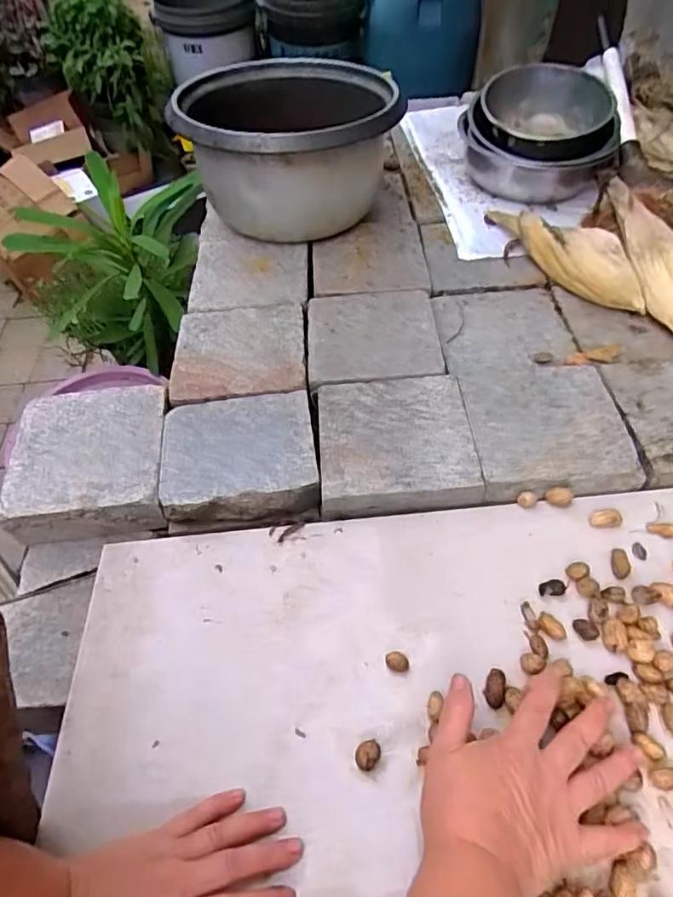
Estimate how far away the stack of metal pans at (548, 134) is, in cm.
83.0
